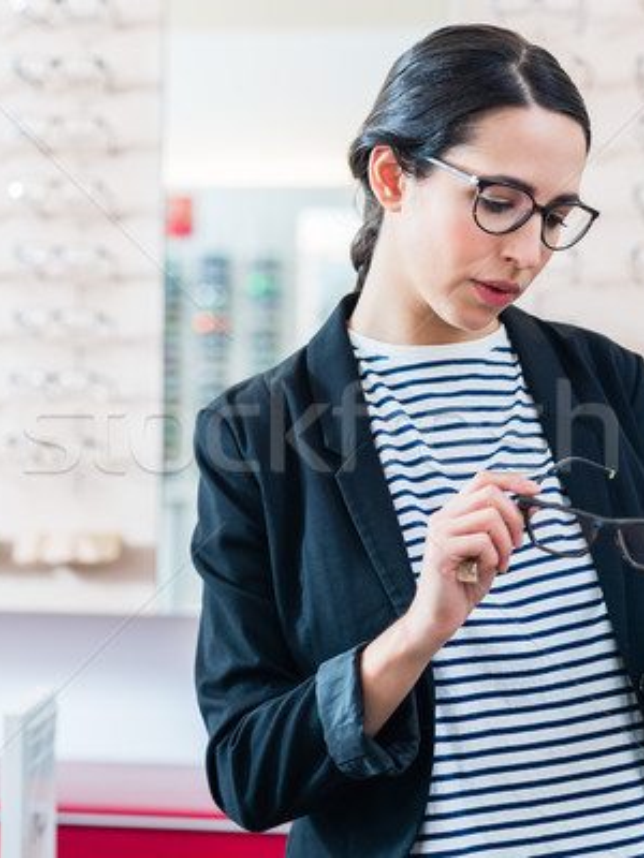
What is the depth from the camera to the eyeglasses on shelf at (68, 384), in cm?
190.7
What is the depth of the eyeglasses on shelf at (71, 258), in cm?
190.8
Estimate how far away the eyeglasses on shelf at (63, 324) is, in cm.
191.5
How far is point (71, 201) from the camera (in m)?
1.909
